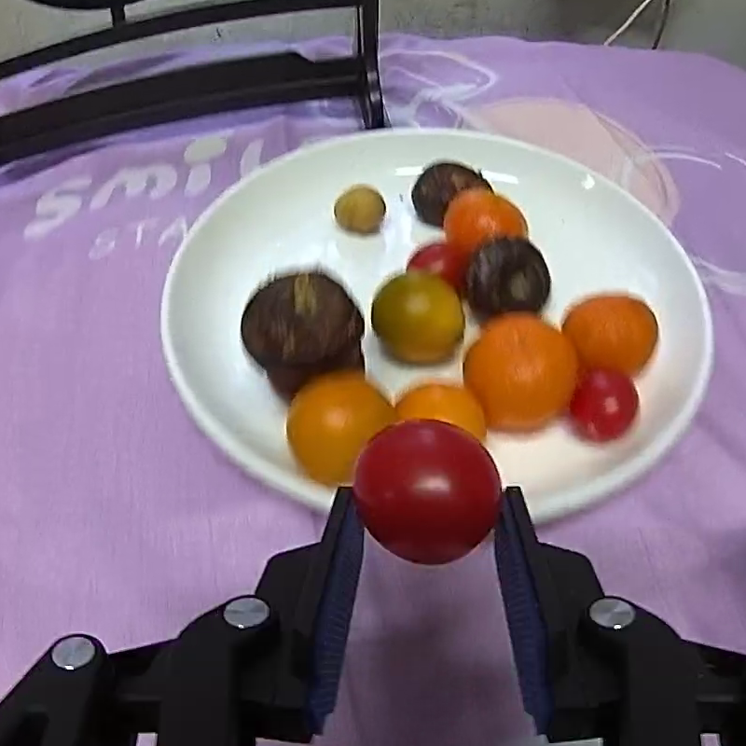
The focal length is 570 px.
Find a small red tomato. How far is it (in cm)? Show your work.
Position in the image: (426, 485)
Edges: (373, 437), (480, 543)
Size in pixels = √((480 − 373)² + (543 − 437)²) = 151 px
Actual size ≈ 3.0 cm
Depth = focal length × actual size ÷ size in pixels = 570 × 3.0 ÷ 151 = 11.3 cm
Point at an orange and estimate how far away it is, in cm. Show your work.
Position in the image: (519, 363)
Edges: (494, 319), (549, 420)
Size in pixels = √((549 − 494)² + (420 − 319)²) = 115 px
Actual size ≈ 4.5 cm
Depth = focal length × actual size ÷ size in pixels = 570 × 4.5 ÷ 115 = 22.3 cm
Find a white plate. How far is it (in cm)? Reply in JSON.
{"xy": [598, 237], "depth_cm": 31.0}
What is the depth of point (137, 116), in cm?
34.9
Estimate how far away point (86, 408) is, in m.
0.233
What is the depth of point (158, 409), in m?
0.237
